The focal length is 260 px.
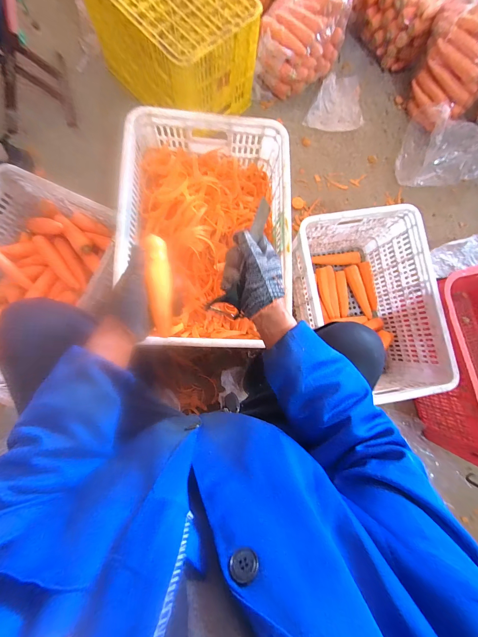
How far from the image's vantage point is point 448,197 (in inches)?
44.01

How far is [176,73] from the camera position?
2.512ft

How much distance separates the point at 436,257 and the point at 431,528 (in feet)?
3.844

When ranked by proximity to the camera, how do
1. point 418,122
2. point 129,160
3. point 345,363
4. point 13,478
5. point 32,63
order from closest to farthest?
1. point 13,478
2. point 345,363
3. point 129,160
4. point 32,63
5. point 418,122

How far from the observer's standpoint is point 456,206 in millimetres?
1115

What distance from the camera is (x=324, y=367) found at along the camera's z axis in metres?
0.371

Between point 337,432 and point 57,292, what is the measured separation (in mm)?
777

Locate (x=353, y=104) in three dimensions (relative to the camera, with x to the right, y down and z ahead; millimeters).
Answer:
(508, -947, 1136)

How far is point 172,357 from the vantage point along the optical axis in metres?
0.883

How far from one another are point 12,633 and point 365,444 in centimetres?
34.6

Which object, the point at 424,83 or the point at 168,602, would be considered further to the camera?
the point at 424,83

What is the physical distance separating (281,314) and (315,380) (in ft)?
0.344

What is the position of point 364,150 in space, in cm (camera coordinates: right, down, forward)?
(54.6, -73.3, 111.6)

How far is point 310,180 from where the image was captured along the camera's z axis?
3.495 ft

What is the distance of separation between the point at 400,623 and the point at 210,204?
80.7cm

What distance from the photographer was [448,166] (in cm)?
110.6

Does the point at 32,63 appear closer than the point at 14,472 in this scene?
No

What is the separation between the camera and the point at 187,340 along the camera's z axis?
60.4cm

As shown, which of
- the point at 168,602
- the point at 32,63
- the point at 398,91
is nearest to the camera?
the point at 168,602

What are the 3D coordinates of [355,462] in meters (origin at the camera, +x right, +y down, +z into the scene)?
(0.146, 0.181, 0.322)

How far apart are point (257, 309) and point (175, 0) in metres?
1.053

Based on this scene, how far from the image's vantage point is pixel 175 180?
0.721m

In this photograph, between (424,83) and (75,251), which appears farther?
(424,83)
